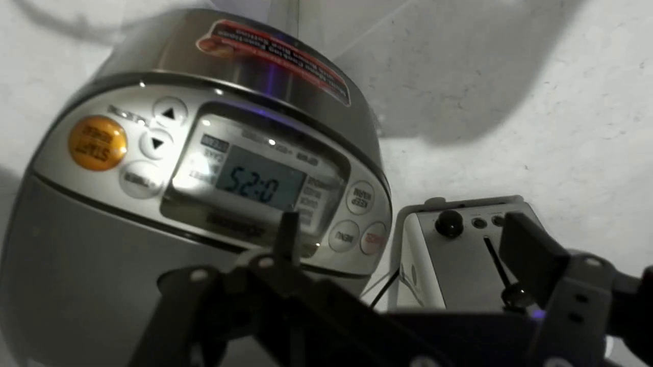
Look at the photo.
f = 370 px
which is deeper the spot at (534, 19) or the rice cooker seen at (275, 61)
[A] the rice cooker seen at (275, 61)
[B] the spot at (534, 19)
B
what depth is the spot at (58, 103) at
[A] 20.2 centimetres
[B] 12.1 centimetres
[C] 7.2 centimetres
[D] 33.9 centimetres
D
which is deeper the spot at (131, 49) or the spot at (447, 102)
[A] the spot at (131, 49)
[B] the spot at (447, 102)
B
Is it more than 38 centimetres from the camera to the spot at (267, 60)?
[A] Yes
[B] No
B
What's the range from the camera to the spot at (341, 129)?
[A] 47.1 centimetres
[B] 21.5 centimetres
[C] 9.8 centimetres
[D] 103.2 centimetres
B
